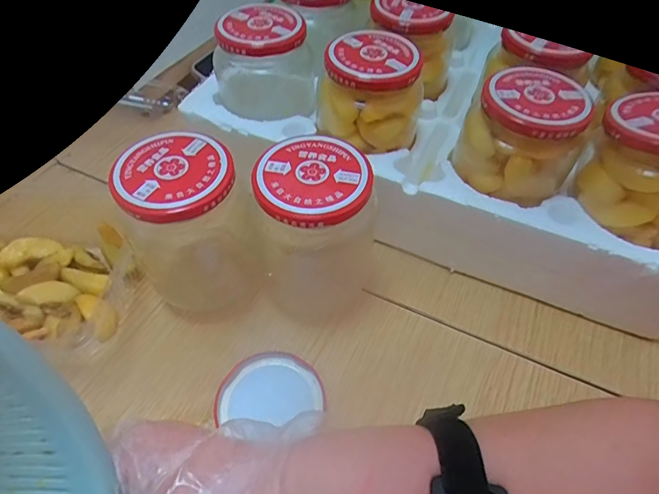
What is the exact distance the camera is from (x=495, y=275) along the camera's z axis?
0.35m

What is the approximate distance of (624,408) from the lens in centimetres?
23.9

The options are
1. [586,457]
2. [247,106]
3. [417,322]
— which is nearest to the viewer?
[586,457]

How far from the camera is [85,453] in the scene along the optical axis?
19.4 cm

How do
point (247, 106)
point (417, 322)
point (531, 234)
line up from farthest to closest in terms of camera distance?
point (247, 106) > point (417, 322) > point (531, 234)

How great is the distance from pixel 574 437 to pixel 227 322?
0.761ft

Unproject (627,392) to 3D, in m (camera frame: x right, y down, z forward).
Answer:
(0.208, 0.102, 0.306)

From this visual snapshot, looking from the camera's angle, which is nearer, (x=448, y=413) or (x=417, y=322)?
(x=448, y=413)

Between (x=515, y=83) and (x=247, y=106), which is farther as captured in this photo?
(x=247, y=106)

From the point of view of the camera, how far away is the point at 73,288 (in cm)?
33.9

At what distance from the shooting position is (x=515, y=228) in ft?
1.01

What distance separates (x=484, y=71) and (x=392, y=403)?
0.988ft

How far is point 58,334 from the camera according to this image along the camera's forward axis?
1.038 feet

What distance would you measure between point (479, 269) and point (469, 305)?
0.03 meters

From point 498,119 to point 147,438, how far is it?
0.906 ft

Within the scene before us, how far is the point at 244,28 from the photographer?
0.34 metres

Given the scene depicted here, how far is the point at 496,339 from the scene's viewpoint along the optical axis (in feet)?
1.08

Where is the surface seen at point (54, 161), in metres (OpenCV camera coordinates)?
(-0.273, -0.085, 0.437)

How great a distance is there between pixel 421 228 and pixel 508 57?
147mm

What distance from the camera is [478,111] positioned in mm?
305

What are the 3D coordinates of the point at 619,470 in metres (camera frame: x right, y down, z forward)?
(0.136, 0.105, 0.206)

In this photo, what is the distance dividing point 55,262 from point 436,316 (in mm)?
299

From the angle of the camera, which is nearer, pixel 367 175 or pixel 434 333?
pixel 367 175
